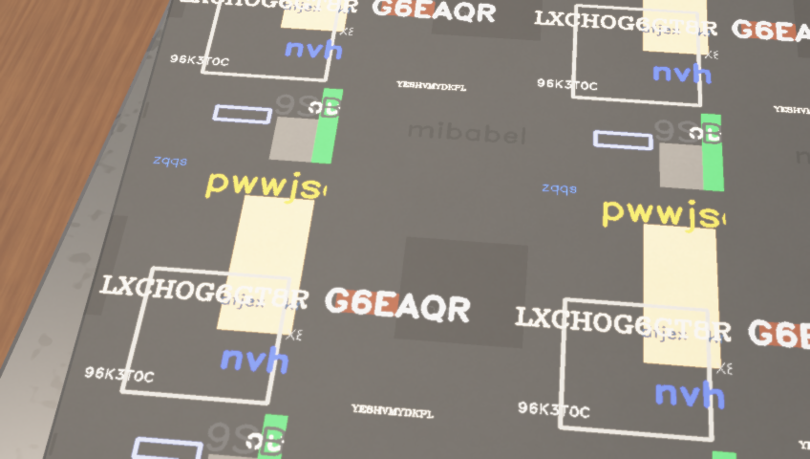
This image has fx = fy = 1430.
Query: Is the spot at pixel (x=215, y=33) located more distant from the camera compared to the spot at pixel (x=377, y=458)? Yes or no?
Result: Yes.
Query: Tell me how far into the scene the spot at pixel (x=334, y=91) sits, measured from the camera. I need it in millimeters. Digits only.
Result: 308
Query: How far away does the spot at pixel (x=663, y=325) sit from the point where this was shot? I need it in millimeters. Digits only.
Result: 271
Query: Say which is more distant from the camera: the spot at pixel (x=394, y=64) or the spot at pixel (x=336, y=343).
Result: spot at pixel (x=394, y=64)
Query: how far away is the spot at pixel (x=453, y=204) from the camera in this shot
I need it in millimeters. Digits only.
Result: 289
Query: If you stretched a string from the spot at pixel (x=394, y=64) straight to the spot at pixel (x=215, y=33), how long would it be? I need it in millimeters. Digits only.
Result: 41
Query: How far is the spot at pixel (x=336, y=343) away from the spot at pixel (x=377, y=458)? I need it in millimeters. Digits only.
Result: 25
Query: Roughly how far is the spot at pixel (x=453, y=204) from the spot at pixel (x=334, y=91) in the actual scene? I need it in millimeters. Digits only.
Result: 40
